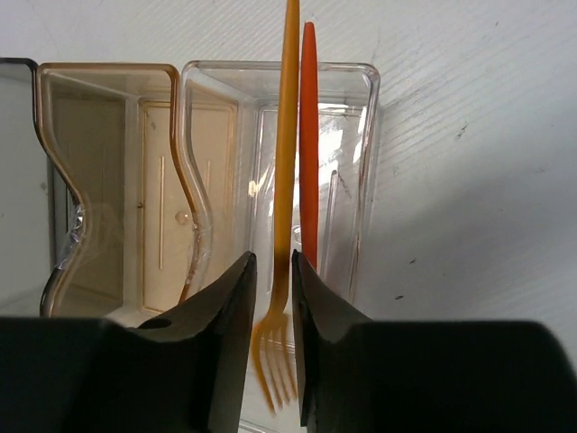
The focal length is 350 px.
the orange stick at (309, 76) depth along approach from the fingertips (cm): 4.4
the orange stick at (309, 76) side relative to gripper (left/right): right
